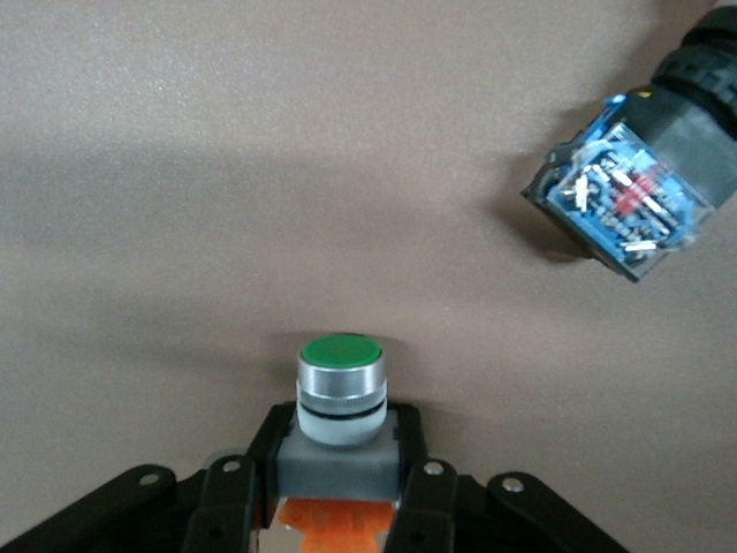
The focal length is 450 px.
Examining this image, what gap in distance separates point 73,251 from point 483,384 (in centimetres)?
14.4

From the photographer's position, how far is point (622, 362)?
0.145 metres

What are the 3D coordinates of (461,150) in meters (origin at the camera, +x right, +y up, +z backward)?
(0.027, 0.039, -0.133)

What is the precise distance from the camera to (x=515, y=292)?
5.59 inches

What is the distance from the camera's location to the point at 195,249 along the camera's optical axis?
14.5cm

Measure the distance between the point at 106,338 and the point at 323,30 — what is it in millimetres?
124

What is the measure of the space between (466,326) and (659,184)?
0.067 metres

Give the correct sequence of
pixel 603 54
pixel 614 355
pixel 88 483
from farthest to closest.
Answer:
1. pixel 88 483
2. pixel 614 355
3. pixel 603 54

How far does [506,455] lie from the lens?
0.155 m

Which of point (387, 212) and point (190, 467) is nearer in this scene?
point (387, 212)

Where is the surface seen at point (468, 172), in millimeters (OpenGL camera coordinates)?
(29, 33, -134)

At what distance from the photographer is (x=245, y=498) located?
99 millimetres

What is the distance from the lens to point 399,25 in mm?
126

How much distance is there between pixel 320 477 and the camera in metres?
0.126

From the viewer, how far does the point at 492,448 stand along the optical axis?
0.509 feet

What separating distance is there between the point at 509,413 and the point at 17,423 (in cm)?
17.9

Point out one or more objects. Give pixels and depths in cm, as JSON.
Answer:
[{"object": "green-capped button", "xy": [337, 399], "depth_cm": 12.5}]
